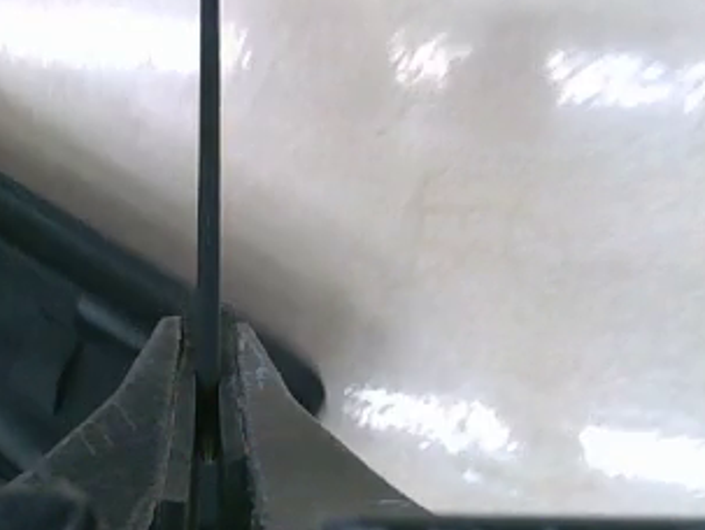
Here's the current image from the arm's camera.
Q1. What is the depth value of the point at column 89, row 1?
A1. Approx. 29cm.

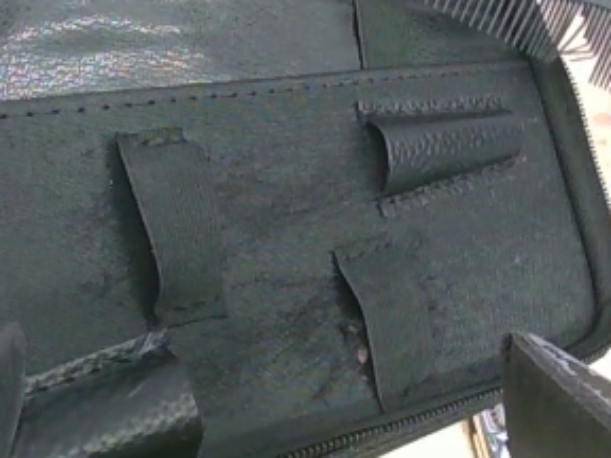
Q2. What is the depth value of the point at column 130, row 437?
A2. Approx. 15cm.

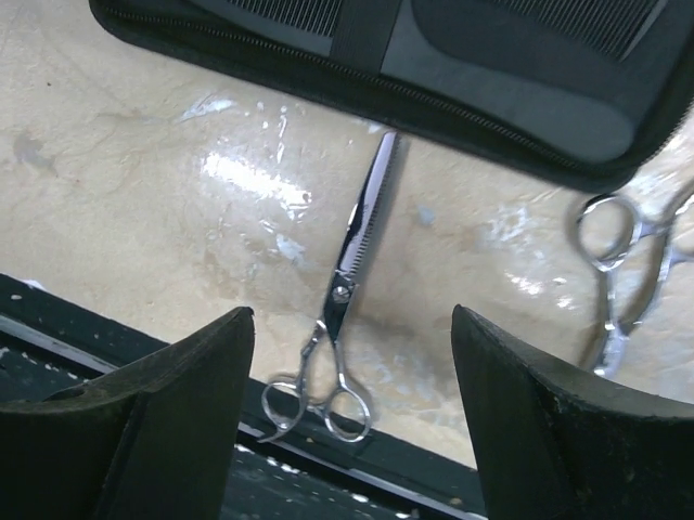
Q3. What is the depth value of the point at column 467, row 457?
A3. Approx. 21cm.

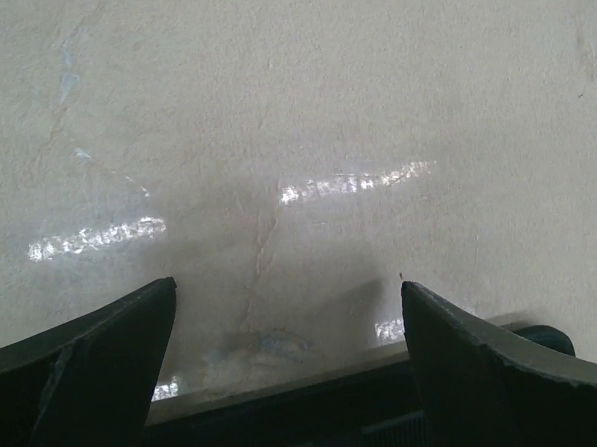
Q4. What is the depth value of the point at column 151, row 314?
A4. Approx. 13cm.

